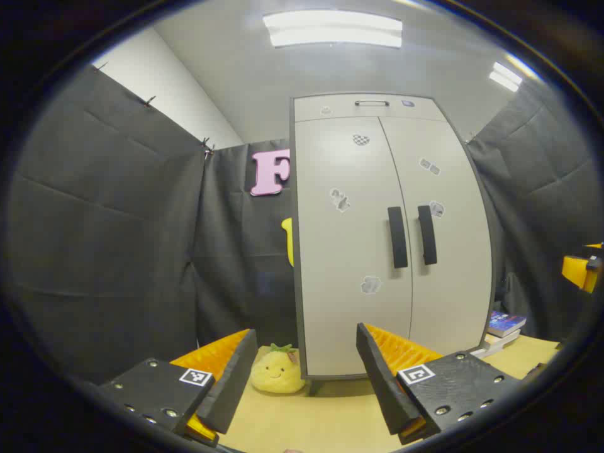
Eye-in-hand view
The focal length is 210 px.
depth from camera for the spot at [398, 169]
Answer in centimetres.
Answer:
approx. 48.1 cm
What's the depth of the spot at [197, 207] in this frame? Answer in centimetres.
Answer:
approx. 104.8 cm
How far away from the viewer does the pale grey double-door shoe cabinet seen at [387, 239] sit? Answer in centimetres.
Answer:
approx. 44.7 cm
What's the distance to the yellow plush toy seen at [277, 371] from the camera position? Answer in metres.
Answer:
approx. 0.436 m
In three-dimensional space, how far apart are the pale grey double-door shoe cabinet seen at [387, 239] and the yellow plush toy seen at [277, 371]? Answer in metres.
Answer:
approx. 0.518 m
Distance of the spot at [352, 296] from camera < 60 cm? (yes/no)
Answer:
yes
